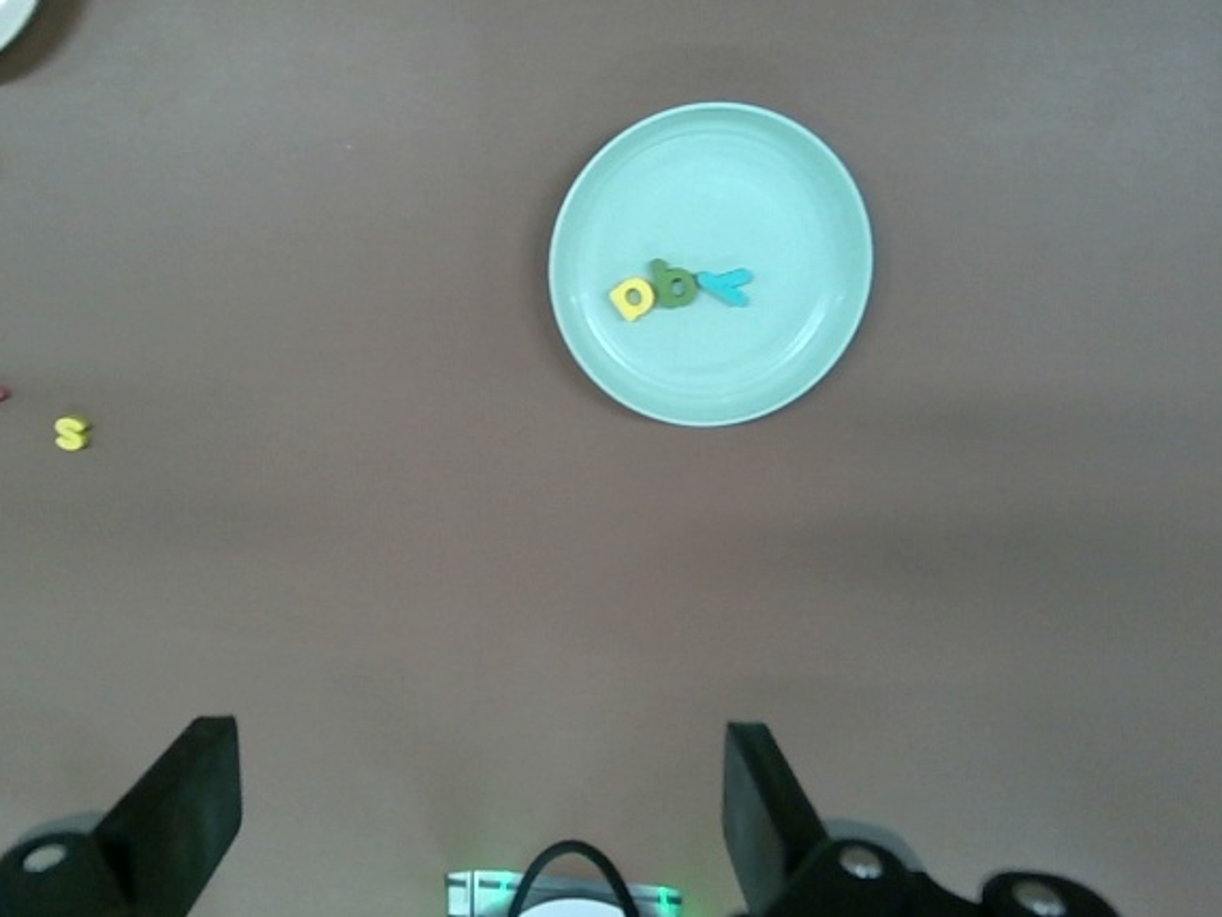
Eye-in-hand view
Input: The blue plate width? Use cm.
Output: 20 centimetres
Input: From this vantage point, how far off is the blue plate? Use cm.
Output: 52 centimetres
